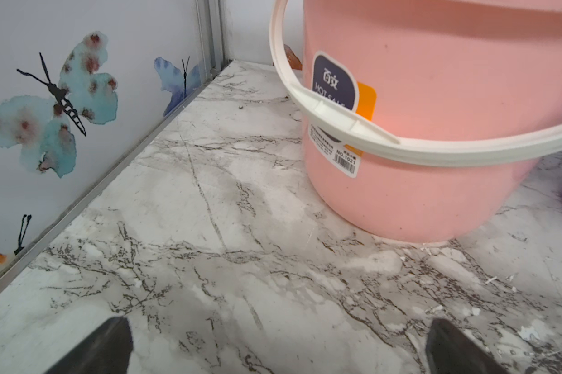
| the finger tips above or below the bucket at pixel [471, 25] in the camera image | below |
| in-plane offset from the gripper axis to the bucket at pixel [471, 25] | 7.3 centimetres right, 7.8 centimetres up |
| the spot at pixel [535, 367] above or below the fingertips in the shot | below |
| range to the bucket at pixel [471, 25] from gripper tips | 12.3 centimetres |
